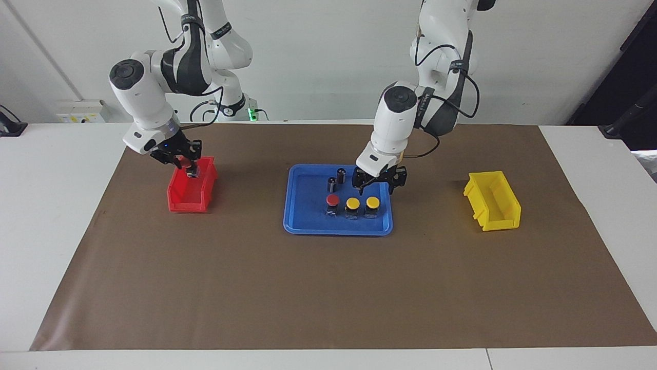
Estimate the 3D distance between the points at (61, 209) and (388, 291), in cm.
103.6
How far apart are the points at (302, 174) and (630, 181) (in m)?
1.168
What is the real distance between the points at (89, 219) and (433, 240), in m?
1.068
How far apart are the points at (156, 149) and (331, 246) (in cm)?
55.7
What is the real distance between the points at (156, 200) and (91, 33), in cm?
112.5
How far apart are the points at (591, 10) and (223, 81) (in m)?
1.782
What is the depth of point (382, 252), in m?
0.939
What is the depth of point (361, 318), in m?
0.827
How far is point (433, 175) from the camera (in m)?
1.104
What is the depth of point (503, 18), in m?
1.563
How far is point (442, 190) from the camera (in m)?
1.066
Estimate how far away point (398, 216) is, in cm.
100.6
